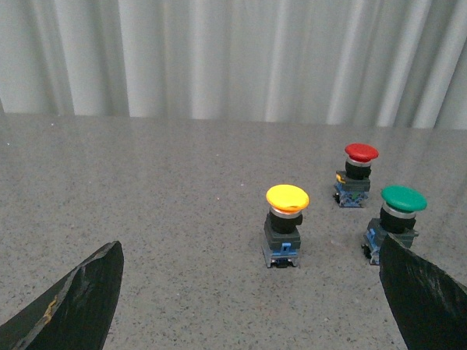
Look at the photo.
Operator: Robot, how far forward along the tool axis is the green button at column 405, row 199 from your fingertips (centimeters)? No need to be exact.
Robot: ~15 centimeters
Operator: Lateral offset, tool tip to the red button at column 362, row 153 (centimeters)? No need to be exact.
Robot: 16 centimeters to the right
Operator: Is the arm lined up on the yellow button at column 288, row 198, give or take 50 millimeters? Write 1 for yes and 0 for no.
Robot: 0
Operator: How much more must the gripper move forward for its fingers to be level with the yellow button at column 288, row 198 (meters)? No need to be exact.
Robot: ~0.16 meters
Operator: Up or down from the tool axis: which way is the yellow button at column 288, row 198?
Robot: Down
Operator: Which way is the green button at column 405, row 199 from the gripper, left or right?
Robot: Right
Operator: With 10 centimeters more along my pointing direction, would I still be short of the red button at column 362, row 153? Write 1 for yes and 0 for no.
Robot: 1
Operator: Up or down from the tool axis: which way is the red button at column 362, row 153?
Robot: Down
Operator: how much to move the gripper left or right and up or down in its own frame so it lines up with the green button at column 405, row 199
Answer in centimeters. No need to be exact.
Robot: 16 centimeters to the right / 8 centimeters down
